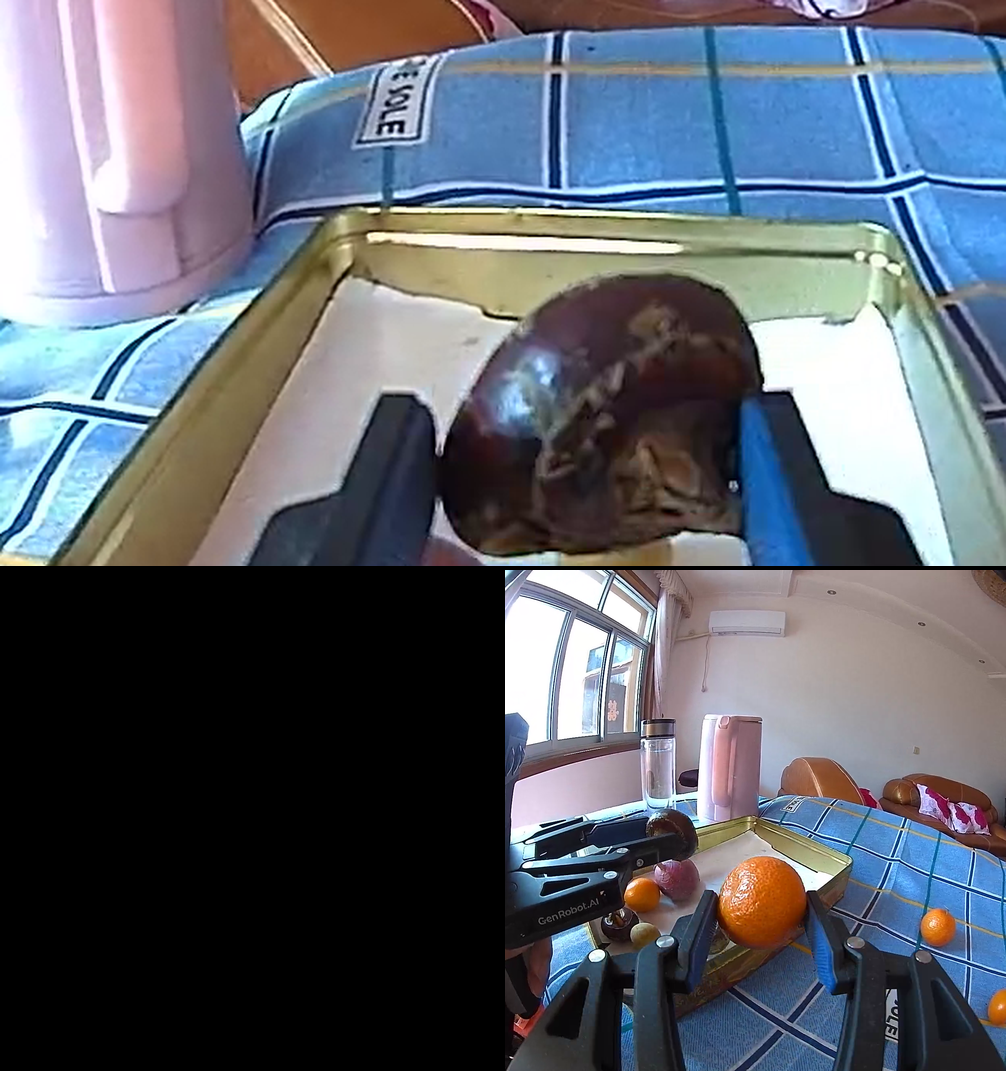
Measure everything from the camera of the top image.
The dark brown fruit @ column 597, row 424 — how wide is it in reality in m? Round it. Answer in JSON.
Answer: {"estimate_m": 0.04}
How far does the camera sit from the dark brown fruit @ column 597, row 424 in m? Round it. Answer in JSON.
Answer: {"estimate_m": 0.11}
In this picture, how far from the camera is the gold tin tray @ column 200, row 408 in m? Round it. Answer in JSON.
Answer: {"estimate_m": 0.23}
